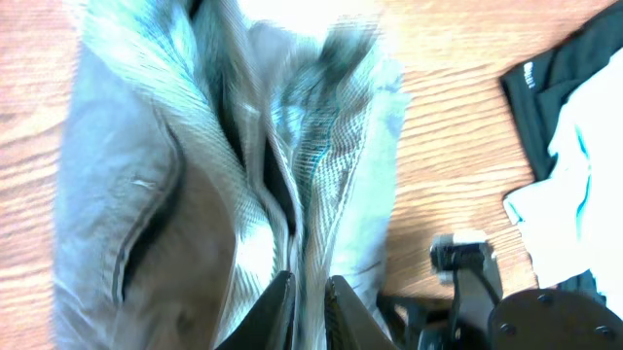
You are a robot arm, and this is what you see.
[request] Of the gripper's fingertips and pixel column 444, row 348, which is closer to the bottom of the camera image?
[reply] Pixel column 444, row 348
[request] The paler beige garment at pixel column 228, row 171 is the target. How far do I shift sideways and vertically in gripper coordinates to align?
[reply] Left: 0.070 m; down: 0.041 m
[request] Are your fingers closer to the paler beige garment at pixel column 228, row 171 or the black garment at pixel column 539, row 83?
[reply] The paler beige garment
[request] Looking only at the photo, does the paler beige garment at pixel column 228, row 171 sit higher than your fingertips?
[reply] Yes
